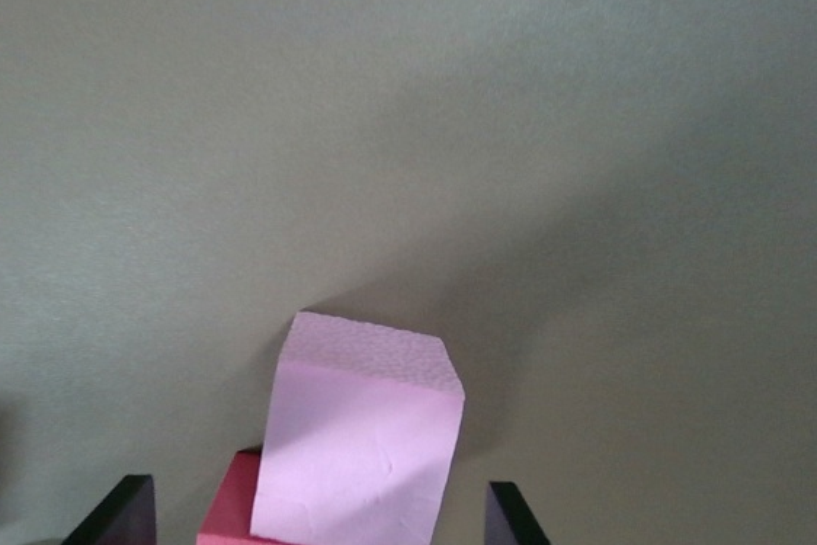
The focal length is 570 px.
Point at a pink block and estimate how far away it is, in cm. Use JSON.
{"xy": [369, 397], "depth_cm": 17.3}
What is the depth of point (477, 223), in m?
0.223
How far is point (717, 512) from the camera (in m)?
0.249
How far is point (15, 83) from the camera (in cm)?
21.3
